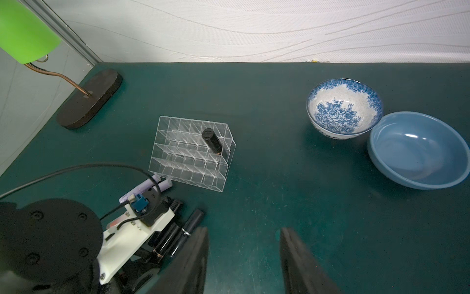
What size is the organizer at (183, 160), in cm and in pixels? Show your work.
Actual span ≈ 14.2 cm
Edge pixels: (185, 183), (200, 120)
Apparent span = √((200 − 185)² + (183 − 120)²) = 65 px
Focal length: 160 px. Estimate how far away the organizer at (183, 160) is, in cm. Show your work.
Depth = focal length × actual span / apparent span = 160 × 14.2 / 65 = 35.0 cm
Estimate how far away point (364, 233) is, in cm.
24.6
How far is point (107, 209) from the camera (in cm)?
33.8
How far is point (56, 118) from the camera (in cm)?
47.7
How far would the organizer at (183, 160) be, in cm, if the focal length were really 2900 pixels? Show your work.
Depth = focal length × actual span / apparent span = 2900 × 14.2 / 65 = 633.5 cm
